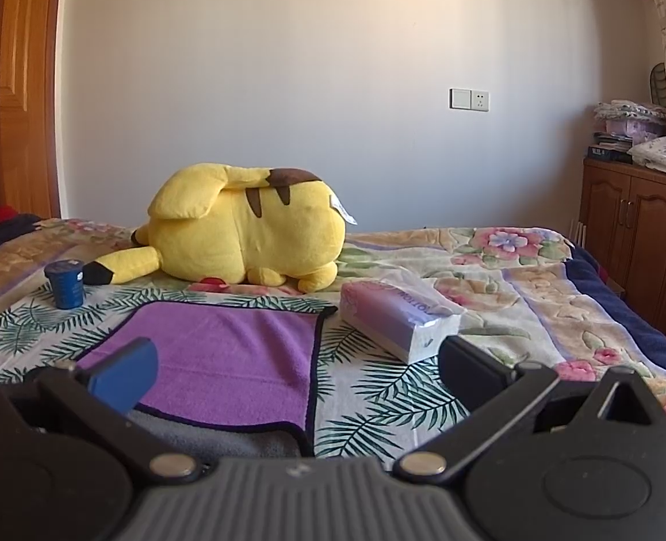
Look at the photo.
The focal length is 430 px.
1. Could you check if the surface at (389, 130) is closer to the camera than 1 m?
no
2. Depth of the surface at (267, 237) from the viewer? Use meters.
0.73 m
3. Is the surface at (644, 263) nearer the camera than the surface at (362, 172) is?
yes
4. distance from camera to the surface at (303, 142)? Use meters.
1.63 m
5. Of the two, the surface at (414, 8) and the surface at (31, 230), which one is farther back?
the surface at (414, 8)
6. Distance of the surface at (362, 172) relative to the surface at (267, 237)? Use meters.
1.01 m
7. Please give distance of the surface at (414, 8) from the surface at (31, 230). Use meters.
1.54 m
